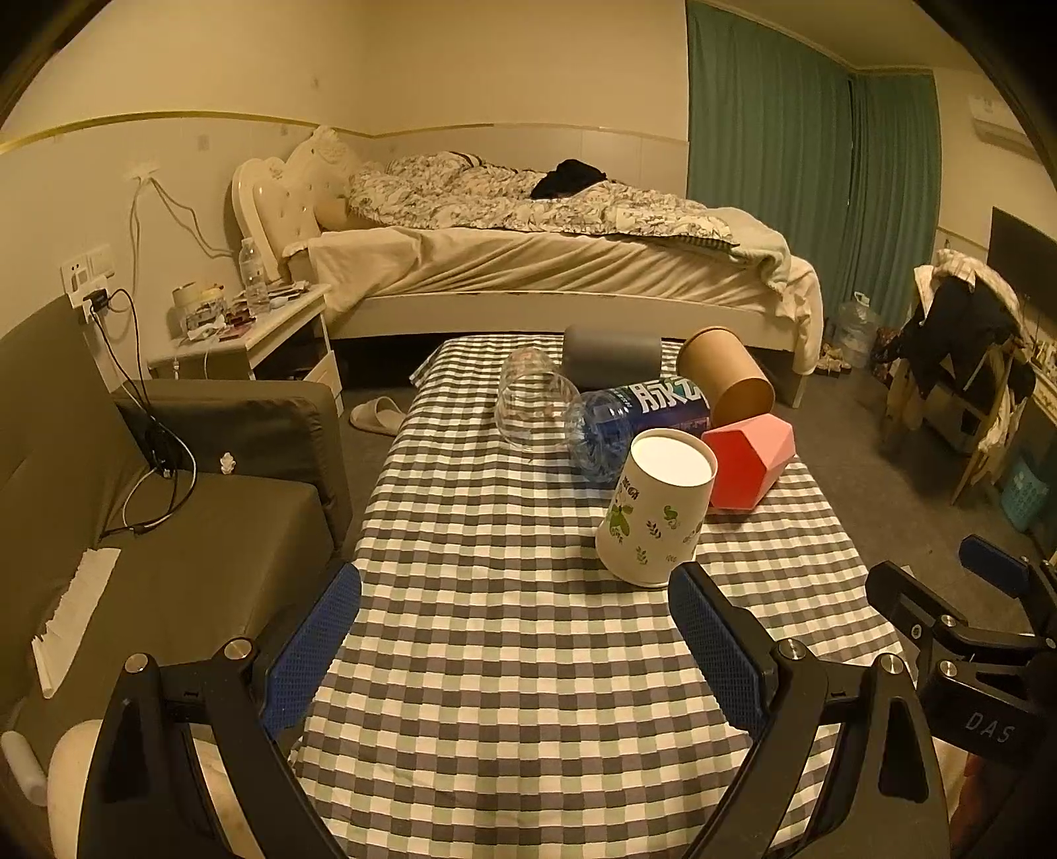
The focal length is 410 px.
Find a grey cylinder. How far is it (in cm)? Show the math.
Pixel: (596, 356)
Edges: (562, 357), (661, 364)
Apparent size = sqrt((661 - 562)**2 + (364 - 357)**2) = 99 px
Physical size ~ 10.2 cm
Depth = focal length * physical size / apparent size = 410 * 10.2 / 99 = 42.2 cm
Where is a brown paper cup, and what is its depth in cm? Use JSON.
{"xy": [713, 359], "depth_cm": 36.2}
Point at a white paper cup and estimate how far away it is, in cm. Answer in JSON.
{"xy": [647, 532], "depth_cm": 22.4}
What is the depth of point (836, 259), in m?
2.305
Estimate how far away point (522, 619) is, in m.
0.227
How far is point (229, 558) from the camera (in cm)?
48.4
